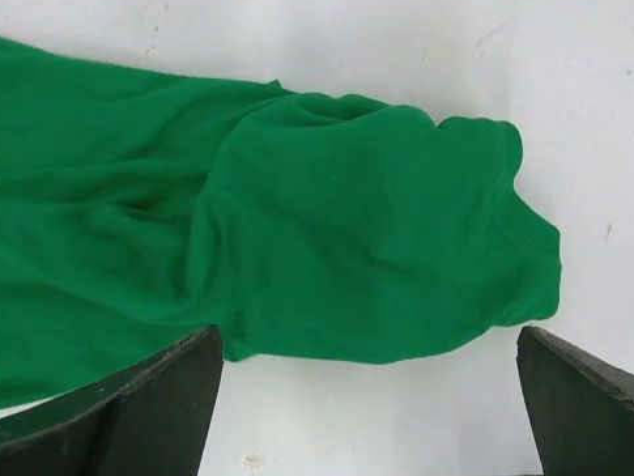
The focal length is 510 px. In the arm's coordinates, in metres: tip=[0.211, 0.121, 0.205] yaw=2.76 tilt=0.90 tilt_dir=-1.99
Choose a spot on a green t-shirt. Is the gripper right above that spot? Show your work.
Green t-shirt: pixel (133, 208)
Spot straight below the gripper: (359, 312)
Offset right in the picture ≈ -0.136 m
Offset up in the picture ≈ 0.063 m
Picture right, in the arm's axes = (cos(yaw), sin(yaw)) = (cos(2.76), sin(2.76)) = (-0.928, 0.372)
Picture up, in the arm's axes = (-sin(yaw), cos(yaw)) = (-0.372, -0.928)
Move = offset right · picture right + offset up · picture up = -0.136 · (-0.928, 0.372) + 0.063 · (-0.372, -0.928) = (0.103, -0.109) m
Goal = tip + move = (0.211, 0.121) + (0.103, -0.109) = (0.314, 0.012) m
Distance to move = √(0.103² + (-0.109)²) = 0.150 m
Lined up (within 0.02 m)? 0.150 ≥ 0.02, so no
